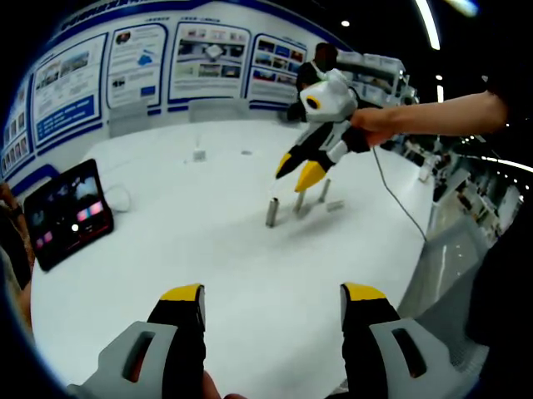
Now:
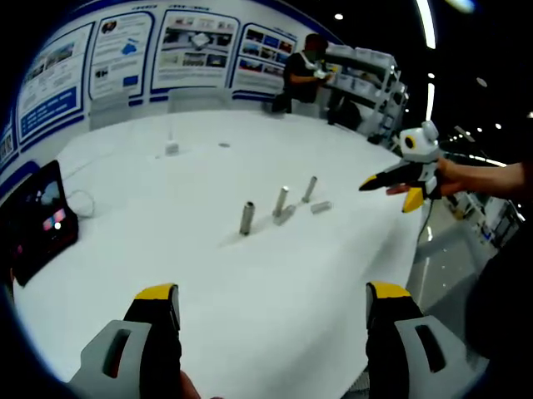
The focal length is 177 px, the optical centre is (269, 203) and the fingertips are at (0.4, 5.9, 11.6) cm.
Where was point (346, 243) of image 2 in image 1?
[358, 237]
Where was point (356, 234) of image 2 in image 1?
[368, 230]
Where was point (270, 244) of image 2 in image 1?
[291, 239]
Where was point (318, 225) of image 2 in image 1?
[333, 222]
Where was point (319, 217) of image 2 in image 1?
[334, 214]
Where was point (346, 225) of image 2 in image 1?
[359, 222]
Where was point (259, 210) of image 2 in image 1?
[282, 206]
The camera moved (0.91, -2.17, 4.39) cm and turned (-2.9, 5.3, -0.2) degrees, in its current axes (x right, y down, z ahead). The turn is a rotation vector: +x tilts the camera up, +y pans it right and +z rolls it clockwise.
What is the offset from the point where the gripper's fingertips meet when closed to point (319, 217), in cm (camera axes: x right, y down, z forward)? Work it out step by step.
In image 1: (334, 214)
Lens distortion: small
With the camera's turn undone = (334, 214) rotated by (2.9, -5.3, 0.2) degrees = (316, 205)
Disparity in y = 205 − 217 = -12 px
Pixels from centre = 205 − 203 = 2 px
Depth = (focal length × move down − pixels from centre × move ahead) ÷ disparity = (177 × (-2.17) − 2 × 4.39) ÷ (-12) = (-384.09 − 8.78) ÷ (-12) = -392.87 ÷ (-12) = 32.7 cm
Right of the camera ≈ 9.5 cm
Down from the camera ≈ 2.6 cm
From the fingertips = (right, down, depth) − fingertips = (9.5, 2.6, 32.7) − (0.4, 5.9, 11.6) = (9.1, -3.3, 21.1) cm
Between the fingers? no
